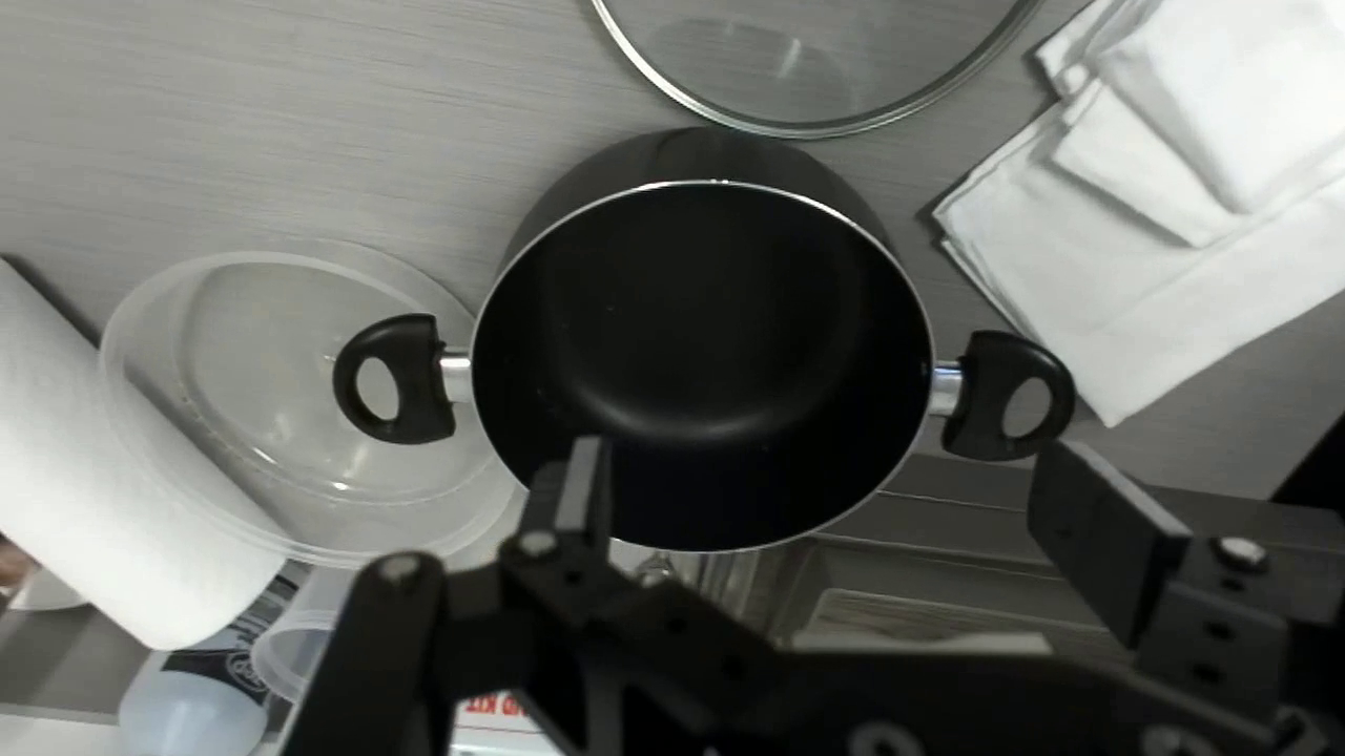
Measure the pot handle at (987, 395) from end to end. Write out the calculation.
Actual size: about 7.2 cm
Edge pixels: (933, 389), (1074, 405)
Size in the image = sqrt((1074 - 933)^2 + (405 - 389)^2) = 142 px
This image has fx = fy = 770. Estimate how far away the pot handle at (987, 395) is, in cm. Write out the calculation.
Distance = focal length * actual size / size in the image = 770 * 7.2 / 142 = 39.0 cm
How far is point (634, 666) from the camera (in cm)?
8.9
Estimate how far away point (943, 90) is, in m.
0.408
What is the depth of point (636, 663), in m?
0.088
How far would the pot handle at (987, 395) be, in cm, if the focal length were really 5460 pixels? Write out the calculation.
Distance = focal length * actual size / size in the image = 5460 * 7.2 / 142 = 276.8 cm
